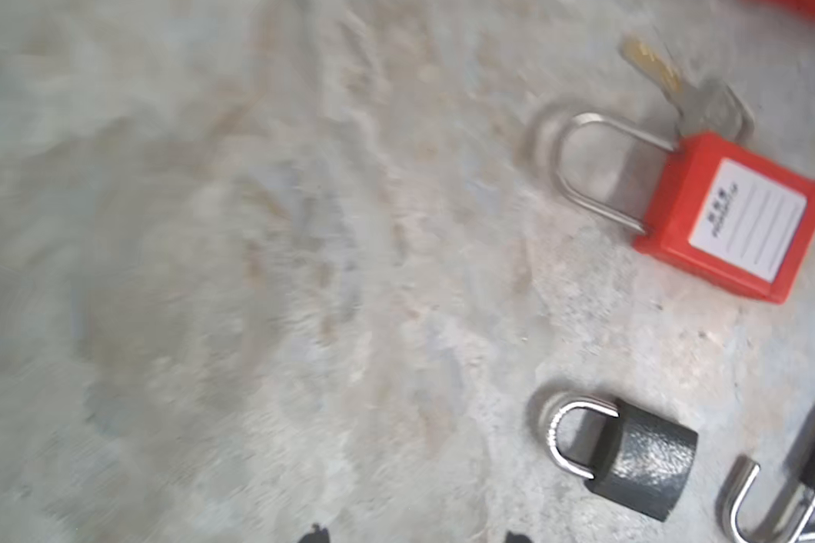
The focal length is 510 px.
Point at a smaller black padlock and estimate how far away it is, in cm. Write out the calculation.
Pixel: (636, 471)
Endpoints: (599, 494), (636, 407)
Size in the image = √((636 − 599)² + (494 − 407)²) = 95 px
Real size ≈ 3.1 cm
Depth = focal length × real size / size in the image = 510 × 3.1 / 95 = 16.6 cm
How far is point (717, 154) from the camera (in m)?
0.16
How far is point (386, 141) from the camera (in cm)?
18.0
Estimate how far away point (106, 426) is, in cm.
18.3
